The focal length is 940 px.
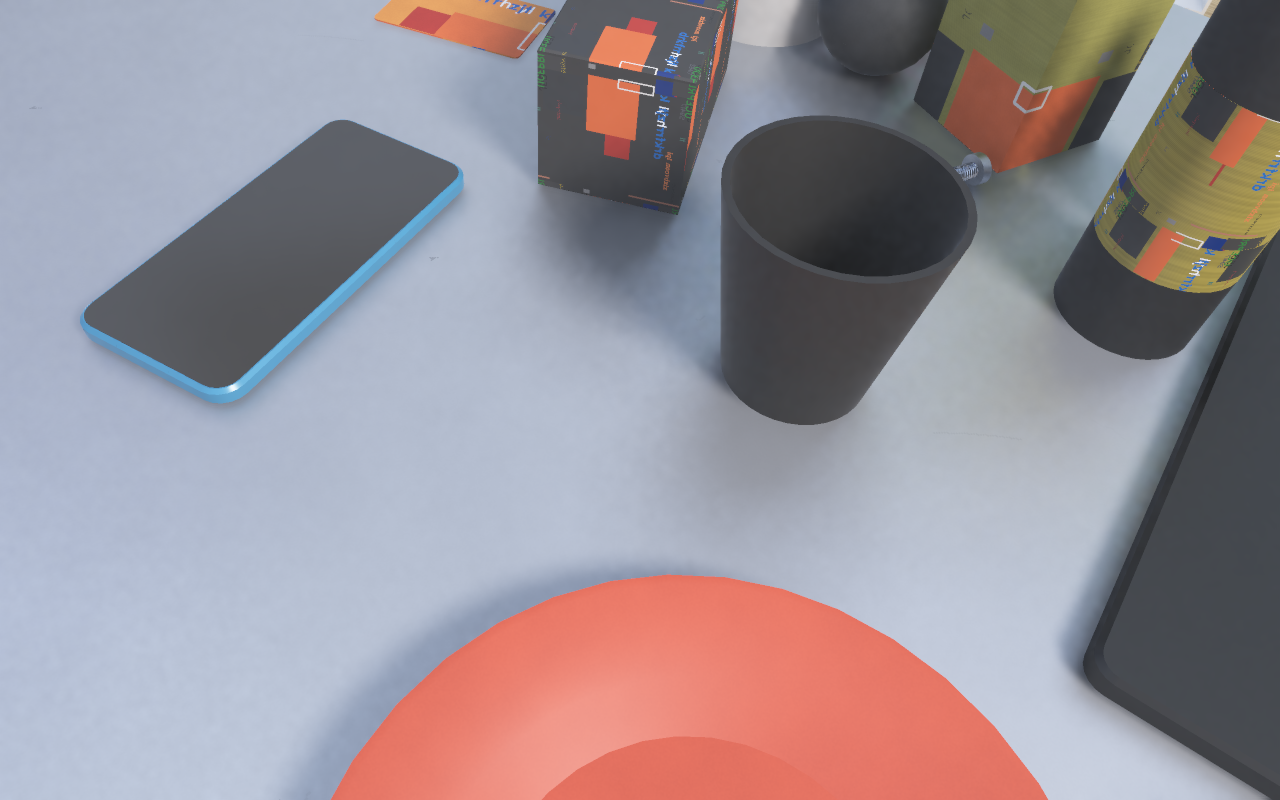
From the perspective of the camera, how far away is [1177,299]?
37.0cm

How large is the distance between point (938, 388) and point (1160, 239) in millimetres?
98

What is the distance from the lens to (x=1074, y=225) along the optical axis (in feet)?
1.476

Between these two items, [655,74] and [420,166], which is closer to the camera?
[655,74]

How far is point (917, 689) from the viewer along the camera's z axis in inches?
10.99

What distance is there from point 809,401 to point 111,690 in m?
0.244

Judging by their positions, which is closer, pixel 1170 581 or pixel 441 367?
pixel 1170 581

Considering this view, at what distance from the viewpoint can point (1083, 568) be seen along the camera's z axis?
0.331 metres

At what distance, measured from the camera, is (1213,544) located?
0.328m

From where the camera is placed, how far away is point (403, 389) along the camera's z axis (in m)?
0.357

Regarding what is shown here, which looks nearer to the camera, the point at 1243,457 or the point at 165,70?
the point at 1243,457

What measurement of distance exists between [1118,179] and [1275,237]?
0.408ft

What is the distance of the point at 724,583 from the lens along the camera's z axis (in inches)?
11.56

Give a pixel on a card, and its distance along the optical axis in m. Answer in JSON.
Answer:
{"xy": [472, 22], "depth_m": 0.517}

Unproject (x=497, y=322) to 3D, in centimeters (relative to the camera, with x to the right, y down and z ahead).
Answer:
(-5.8, -3.1, 38.2)

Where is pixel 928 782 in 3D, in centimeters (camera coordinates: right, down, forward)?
(8.2, 10.9, 26.9)

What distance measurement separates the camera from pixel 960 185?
0.318 meters

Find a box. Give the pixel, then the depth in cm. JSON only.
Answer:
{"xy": [630, 96], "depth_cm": 39.0}

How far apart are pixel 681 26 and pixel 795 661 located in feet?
0.875
